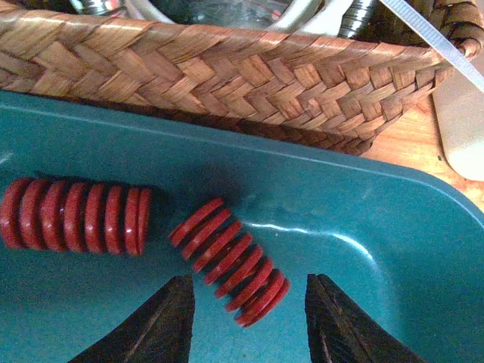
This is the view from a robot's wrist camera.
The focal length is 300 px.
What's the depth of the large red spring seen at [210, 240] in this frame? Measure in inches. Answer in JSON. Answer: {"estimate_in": 4.9}
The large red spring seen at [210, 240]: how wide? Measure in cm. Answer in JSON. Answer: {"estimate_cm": 2.6}
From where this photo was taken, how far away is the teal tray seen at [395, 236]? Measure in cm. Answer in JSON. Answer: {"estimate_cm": 14.3}
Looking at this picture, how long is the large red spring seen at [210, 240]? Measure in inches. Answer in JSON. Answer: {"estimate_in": 2.0}
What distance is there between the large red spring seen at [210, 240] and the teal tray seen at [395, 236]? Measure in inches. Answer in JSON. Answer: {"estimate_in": 3.5}
